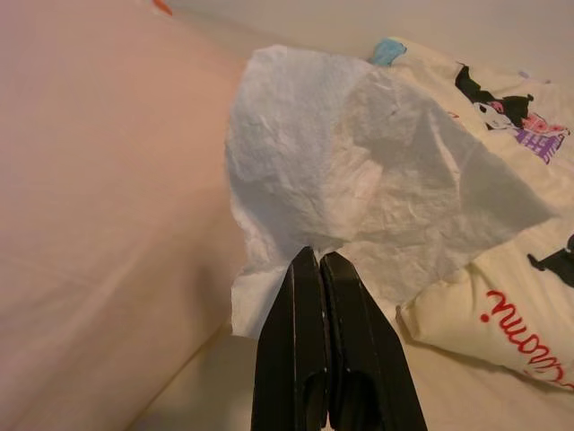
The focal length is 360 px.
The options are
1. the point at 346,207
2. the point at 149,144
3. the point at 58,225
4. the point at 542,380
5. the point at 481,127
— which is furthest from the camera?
the point at 481,127

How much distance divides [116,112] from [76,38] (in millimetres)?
76

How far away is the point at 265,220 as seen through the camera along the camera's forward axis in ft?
0.39

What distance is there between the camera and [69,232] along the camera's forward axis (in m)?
0.20

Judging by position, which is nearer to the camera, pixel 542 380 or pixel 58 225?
pixel 58 225

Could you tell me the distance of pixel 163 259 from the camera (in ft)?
0.71

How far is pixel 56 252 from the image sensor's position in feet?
0.62

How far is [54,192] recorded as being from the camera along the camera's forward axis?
198 mm

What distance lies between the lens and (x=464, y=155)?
0.315 ft

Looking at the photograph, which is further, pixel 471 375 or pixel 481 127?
pixel 481 127

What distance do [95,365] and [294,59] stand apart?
19.1 centimetres

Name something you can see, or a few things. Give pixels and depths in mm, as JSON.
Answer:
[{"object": "crumpled white tissue", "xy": [360, 171], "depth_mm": 107}]

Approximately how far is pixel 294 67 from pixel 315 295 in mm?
64

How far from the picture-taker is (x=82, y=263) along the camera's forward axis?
0.639ft

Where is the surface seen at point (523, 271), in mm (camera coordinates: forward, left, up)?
(350, -229, -57)

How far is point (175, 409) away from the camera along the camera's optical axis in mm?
251

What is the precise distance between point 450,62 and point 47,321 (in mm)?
853

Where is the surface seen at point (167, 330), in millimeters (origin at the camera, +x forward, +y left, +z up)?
(226, 74, -73)
